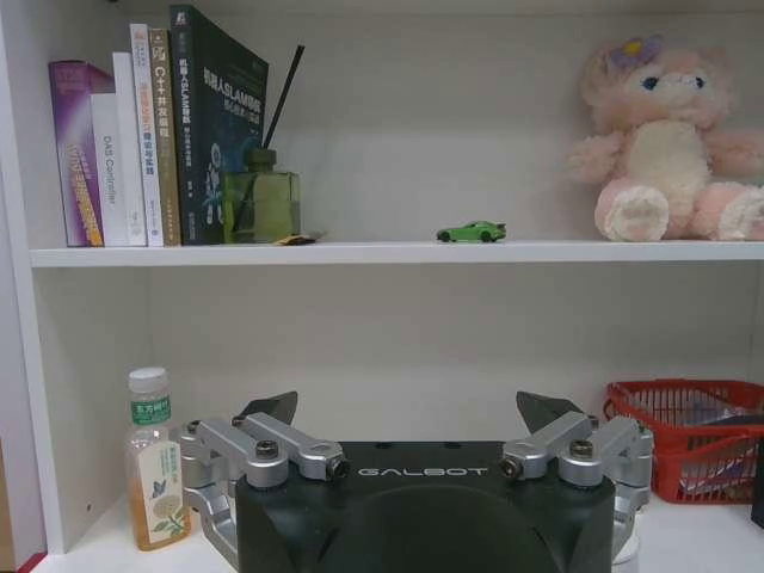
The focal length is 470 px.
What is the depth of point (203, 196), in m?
0.534
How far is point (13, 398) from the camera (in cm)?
50.3
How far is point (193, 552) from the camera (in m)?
0.533
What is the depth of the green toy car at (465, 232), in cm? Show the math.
Real size ≈ 8.1 cm
Edges: (437, 232), (506, 232)
Apparent size = 506 - 437 = 69 px
Depth = focal length × real size / apparent size = 470 × 8.1 / 69 = 55.2 cm
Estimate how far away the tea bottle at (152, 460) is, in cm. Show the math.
Real size ≈ 20.8 cm
Edges: (139, 368), (165, 546)
Apparent size = √((165 - 139)² + (546 - 368)²) = 180 px
Depth = focal length × real size / apparent size = 470 × 20.8 / 180 = 54.3 cm
